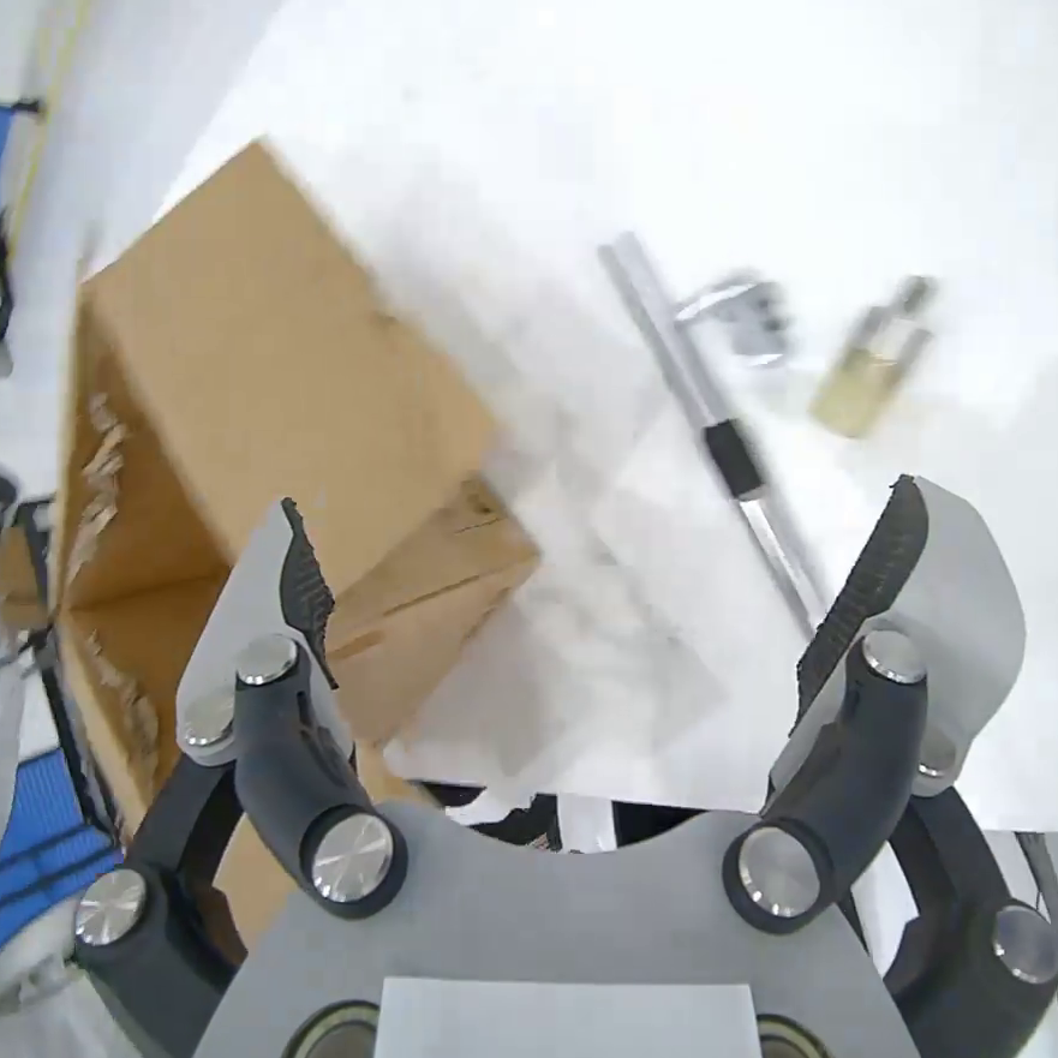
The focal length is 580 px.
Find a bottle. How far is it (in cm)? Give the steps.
Position in the image: (888, 336)
Opposite edges: (828, 429), (928, 277)
Apparent size = √((928 - 828)² + (429 - 277)²) = 182 px
Actual size ≈ 6.9 cm
Depth = focal length × actual size / apparent size = 580 × 6.9 / 182 = 22.0 cm
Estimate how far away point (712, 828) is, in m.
0.066
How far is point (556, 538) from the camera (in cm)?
34.5
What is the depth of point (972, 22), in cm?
18.9
